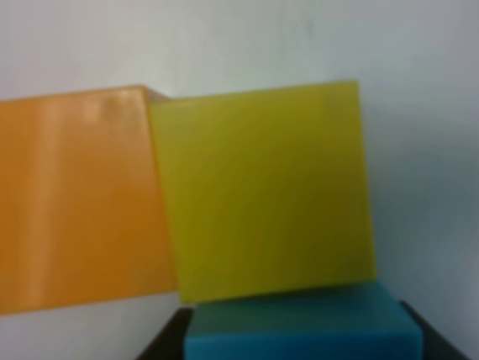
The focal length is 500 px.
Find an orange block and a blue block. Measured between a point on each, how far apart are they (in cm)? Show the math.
Orange block: at (81, 203), depth ≈ 9.8 cm
Blue block: at (302, 357), depth ≈ 8.9 cm
Gap in the image plane ≈ 5.0 cm
Depth gap = 9.8 − 8.9 = 0.9 cm
Total distance = √(gap in the image plane² + depth gap²) = √(5.0² + 0.9²) = 5.1 cm
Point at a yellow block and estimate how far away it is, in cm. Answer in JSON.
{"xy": [265, 190], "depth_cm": 9.5}
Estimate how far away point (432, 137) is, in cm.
14.1
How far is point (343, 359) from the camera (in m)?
0.089
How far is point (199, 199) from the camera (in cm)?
9.4
